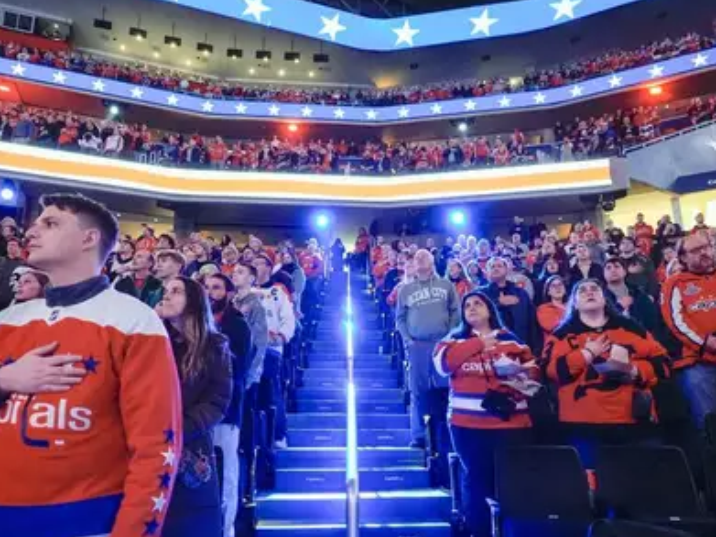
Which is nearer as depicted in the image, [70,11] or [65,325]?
[65,325]

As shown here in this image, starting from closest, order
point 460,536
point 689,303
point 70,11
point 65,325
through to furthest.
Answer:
1. point 65,325
2. point 460,536
3. point 689,303
4. point 70,11

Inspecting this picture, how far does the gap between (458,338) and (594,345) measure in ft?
2.67

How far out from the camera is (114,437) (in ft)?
4.31

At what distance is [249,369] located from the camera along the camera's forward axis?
347 cm

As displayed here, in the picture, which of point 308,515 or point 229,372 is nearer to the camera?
point 229,372

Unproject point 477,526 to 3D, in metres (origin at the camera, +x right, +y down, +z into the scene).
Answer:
(0.69, 1.51, 2.95)

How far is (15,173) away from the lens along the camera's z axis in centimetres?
1394

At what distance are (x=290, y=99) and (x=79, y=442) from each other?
814 inches

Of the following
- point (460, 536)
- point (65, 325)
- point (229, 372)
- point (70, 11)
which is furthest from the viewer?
point (70, 11)

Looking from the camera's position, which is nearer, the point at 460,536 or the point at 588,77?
the point at 460,536

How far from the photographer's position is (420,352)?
435 centimetres

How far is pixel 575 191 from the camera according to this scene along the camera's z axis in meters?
16.1

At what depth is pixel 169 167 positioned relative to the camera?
52.9ft

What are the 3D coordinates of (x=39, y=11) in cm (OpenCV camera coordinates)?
(-1160, -924, 1924)

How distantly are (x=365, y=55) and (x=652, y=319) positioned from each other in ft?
67.7

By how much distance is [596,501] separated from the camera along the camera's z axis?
8.64 feet

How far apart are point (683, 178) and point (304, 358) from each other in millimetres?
13962

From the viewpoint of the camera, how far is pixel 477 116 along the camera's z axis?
20.8 m

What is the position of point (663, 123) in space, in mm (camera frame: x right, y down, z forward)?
(9228, -4315, 16402)

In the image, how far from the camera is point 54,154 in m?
14.5

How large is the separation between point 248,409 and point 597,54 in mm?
22952

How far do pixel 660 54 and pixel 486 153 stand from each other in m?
7.33
